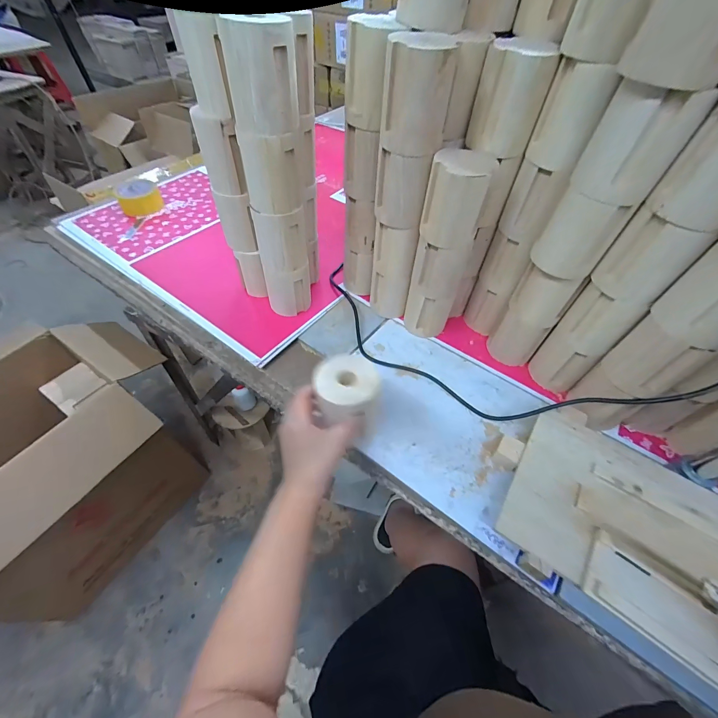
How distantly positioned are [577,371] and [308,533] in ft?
1.50

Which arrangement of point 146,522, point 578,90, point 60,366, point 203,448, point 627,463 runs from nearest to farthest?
point 578,90, point 627,463, point 60,366, point 146,522, point 203,448

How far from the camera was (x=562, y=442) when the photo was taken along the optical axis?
46.6 centimetres

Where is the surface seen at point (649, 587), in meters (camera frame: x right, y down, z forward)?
(0.314, 0.247, 0.355)

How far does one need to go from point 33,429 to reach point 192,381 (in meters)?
0.52

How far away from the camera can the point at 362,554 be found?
99.1cm

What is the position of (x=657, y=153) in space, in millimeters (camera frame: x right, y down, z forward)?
(289, -199, 317)

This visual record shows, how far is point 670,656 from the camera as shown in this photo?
32.4 centimetres

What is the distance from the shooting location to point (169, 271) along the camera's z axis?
0.70 m

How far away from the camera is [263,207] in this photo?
47.5cm

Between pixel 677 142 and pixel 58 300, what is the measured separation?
235.3 centimetres

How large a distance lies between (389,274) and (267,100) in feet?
0.94

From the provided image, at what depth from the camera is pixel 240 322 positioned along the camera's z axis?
611mm

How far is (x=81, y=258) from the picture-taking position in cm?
75.7

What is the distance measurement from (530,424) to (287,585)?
1.286 ft

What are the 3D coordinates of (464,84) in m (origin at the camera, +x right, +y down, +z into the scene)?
(0.124, -0.324, 0.387)

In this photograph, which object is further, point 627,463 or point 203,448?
point 203,448

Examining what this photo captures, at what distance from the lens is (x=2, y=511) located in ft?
1.82

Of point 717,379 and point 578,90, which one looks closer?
point 578,90

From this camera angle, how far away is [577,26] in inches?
12.67

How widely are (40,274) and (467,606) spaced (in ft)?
7.85

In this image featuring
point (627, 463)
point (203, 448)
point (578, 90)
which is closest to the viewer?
point (578, 90)
